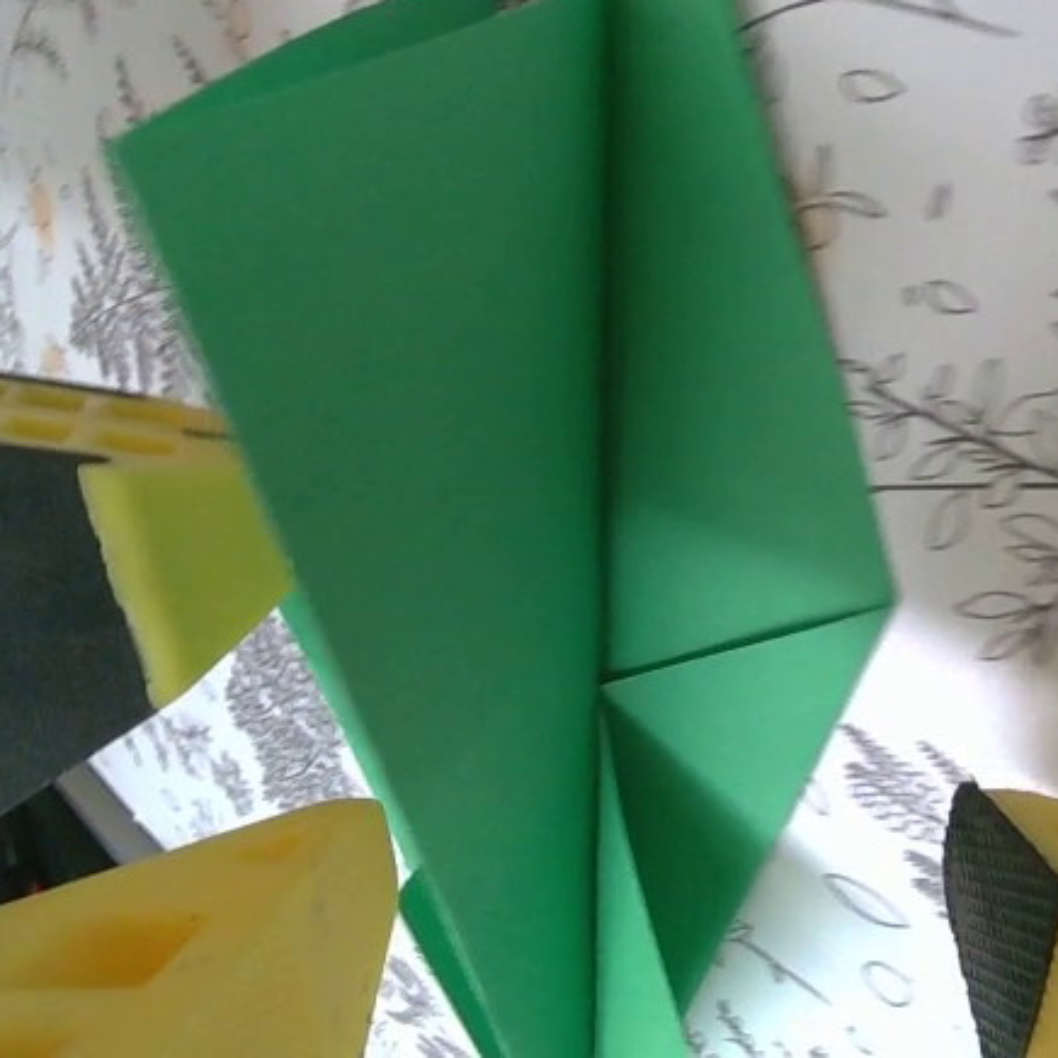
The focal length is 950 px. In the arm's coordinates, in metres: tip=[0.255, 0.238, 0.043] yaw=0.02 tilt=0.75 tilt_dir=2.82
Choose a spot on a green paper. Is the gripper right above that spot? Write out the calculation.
Green paper: pixel (467, 234)
Spot straight below the gripper: (843, 721)
Error right in the image: about -0.022 m
Error up in the image: about 0.058 m
Image right, in the arm's axes = (cos(yaw), sin(yaw)) = (cos(0.02), sin(0.02)) = (1.000, 0.020)
Image up, in the arm's axes = (-sin(yaw), cos(yaw)) = (-0.020, 1.000)
Move = error right * image right + error up * image up = -0.022 * (1.000, 0.020) + 0.058 * (-0.020, 1.000) = (-0.023, 0.058) m
New position = tip + move = (0.255, 0.238) + (-0.023, 0.058) = (0.232, 0.296) m
Length of the move = sqrt((-0.023)^2 + 0.058^2) = 0.062 m
Lined up (within 0.02 m)? 0.062 >= 0.02, so no
